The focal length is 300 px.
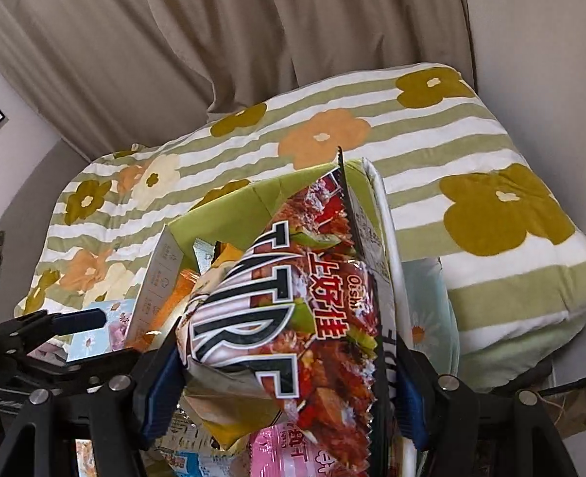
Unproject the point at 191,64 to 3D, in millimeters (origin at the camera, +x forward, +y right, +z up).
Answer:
(1048, -420, 737)

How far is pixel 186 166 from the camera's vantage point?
3.637 feet

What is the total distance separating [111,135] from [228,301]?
73.94 inches

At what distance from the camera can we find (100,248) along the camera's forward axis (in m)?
1.043

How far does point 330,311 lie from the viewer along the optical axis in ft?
0.252

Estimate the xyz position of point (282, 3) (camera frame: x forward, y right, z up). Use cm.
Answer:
(89.7, -3.1, 91.5)

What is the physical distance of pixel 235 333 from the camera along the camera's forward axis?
74 mm

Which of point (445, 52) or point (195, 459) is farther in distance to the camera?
point (445, 52)

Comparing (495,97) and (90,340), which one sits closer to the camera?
(90,340)

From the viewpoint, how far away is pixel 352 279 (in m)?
0.084

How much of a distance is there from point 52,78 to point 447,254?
75.38 inches

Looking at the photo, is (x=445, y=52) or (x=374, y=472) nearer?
(x=374, y=472)

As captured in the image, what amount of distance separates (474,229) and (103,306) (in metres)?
0.738

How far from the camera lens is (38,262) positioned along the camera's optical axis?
3.597 ft

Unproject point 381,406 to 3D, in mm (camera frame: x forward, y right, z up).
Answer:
(68, 24, -45)

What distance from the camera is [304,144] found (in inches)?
34.43

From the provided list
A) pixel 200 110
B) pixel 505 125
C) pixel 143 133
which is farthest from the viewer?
pixel 143 133

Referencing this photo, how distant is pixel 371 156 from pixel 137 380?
75.0 cm

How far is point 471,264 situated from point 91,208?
1.467m

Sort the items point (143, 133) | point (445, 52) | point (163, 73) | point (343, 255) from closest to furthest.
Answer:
point (343, 255) < point (445, 52) < point (163, 73) < point (143, 133)

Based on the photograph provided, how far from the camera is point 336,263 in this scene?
0.086 m

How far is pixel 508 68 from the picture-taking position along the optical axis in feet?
2.117

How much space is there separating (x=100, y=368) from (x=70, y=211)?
1475mm
